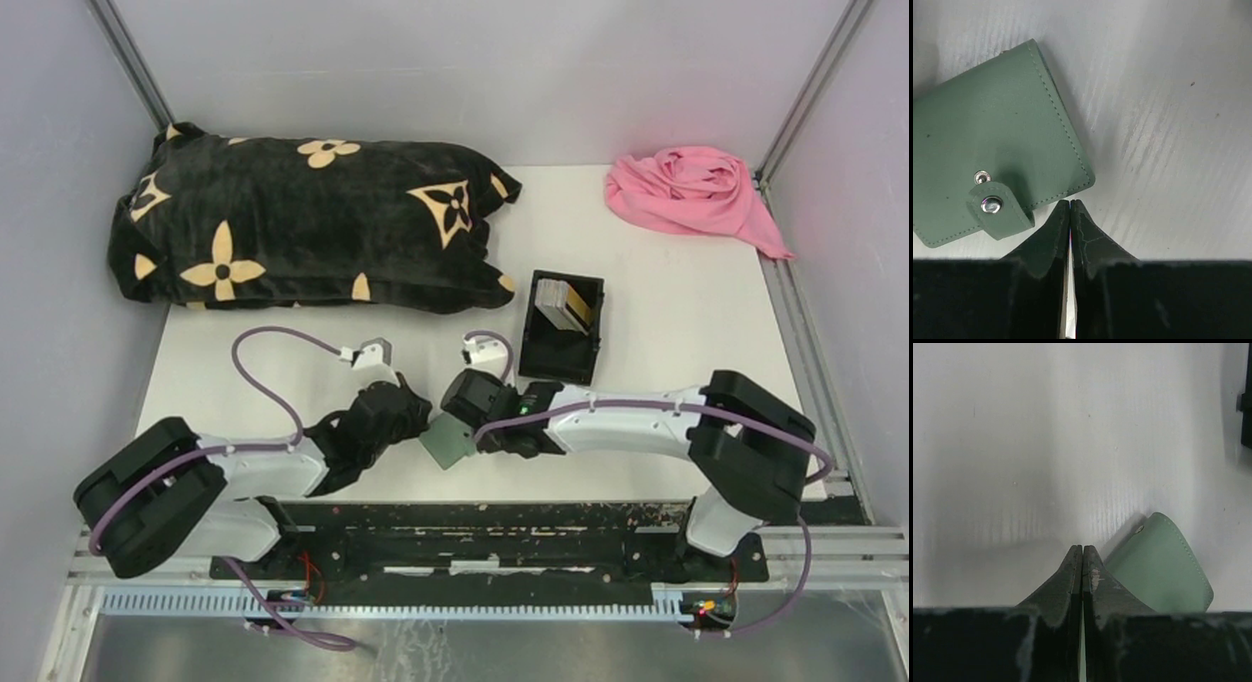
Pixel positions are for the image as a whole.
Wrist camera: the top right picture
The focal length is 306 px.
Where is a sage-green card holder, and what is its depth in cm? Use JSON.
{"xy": [972, 144], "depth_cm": 14.8}
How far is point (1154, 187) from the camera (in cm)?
16.7
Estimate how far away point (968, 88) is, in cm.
14.0
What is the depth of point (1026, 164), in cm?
15.0
